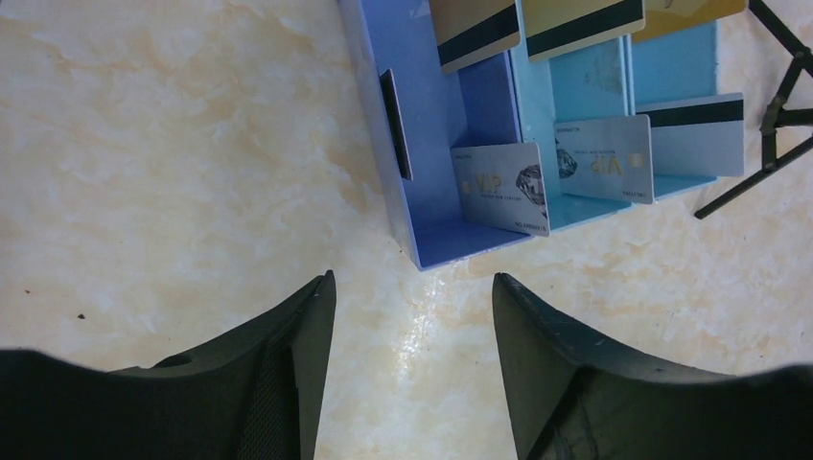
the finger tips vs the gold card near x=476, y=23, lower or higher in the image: lower
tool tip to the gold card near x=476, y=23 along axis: 15.7 cm
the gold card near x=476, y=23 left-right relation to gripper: right
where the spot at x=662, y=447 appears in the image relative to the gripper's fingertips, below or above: below
